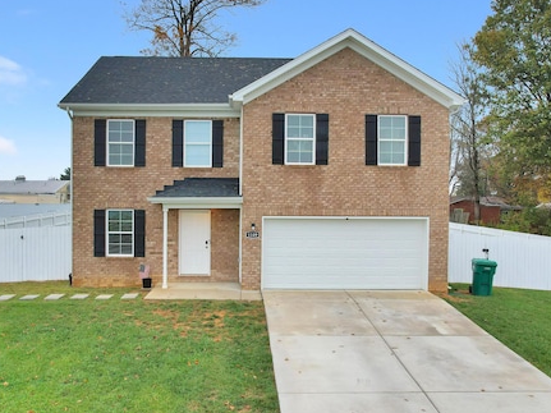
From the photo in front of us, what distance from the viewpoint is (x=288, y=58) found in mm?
16173

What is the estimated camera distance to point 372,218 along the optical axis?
1245cm

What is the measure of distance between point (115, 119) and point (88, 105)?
34.5 inches

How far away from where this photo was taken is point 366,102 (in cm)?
1231

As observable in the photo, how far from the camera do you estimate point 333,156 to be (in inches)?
484

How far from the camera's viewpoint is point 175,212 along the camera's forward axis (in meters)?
13.1

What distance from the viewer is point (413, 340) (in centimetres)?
843

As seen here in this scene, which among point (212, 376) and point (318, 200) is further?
point (318, 200)

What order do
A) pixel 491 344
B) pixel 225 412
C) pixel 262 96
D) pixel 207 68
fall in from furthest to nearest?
pixel 207 68 > pixel 262 96 > pixel 491 344 > pixel 225 412

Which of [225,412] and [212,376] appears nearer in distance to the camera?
[225,412]

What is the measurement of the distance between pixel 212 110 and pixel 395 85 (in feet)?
18.0

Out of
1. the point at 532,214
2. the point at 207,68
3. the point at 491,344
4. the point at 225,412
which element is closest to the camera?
the point at 225,412

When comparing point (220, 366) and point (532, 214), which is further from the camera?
point (532, 214)

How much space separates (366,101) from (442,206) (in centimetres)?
375

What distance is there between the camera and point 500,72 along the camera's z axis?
3054 cm

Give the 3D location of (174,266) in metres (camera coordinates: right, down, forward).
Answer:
(-3.21, 1.89, 13.22)

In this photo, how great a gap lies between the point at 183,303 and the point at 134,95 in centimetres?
675

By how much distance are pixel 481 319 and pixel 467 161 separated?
3083cm

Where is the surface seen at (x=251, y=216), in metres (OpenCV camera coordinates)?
(-0.72, 0.29, 12.21)

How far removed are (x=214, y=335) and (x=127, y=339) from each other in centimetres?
171

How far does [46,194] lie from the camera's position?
43.2 m

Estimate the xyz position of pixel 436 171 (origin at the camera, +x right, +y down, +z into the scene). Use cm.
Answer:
(463, -100, 1249)

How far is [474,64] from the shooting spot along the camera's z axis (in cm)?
3307
